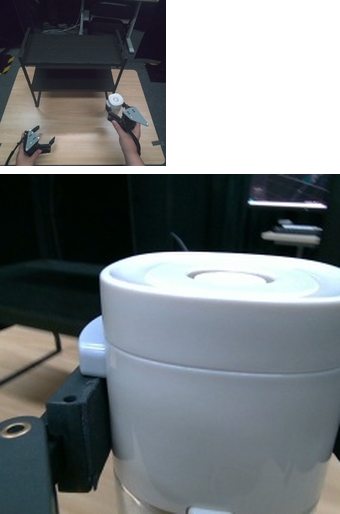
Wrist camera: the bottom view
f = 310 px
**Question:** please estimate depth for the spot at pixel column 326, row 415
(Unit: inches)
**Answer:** 2.6 inches

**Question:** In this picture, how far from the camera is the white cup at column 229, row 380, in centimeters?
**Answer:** 5.8 centimeters

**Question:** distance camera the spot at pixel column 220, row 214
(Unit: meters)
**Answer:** 1.740 meters

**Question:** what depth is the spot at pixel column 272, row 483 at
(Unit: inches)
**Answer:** 2.6 inches

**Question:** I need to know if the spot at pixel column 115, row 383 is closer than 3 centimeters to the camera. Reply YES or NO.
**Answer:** NO

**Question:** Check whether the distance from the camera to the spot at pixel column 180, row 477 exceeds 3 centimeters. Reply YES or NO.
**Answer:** YES

